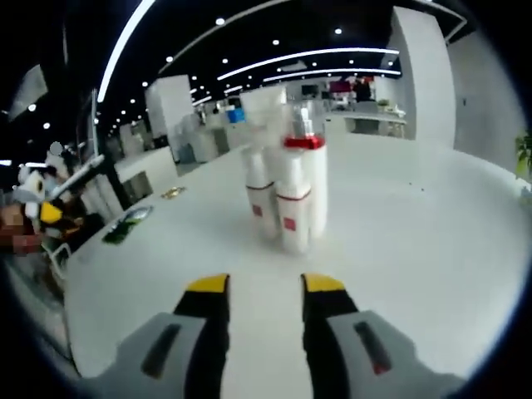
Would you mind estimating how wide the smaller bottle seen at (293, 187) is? Around 1.1 in.
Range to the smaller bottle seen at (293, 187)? Around 5.9 in.
